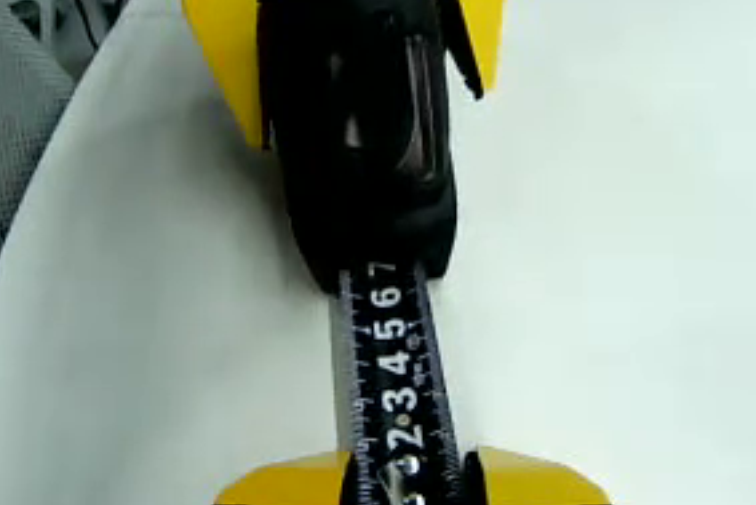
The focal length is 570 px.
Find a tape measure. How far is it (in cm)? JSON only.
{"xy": [407, 455], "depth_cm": 12.0}
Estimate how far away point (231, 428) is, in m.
0.133
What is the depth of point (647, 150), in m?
0.194
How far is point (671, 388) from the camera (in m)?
0.131
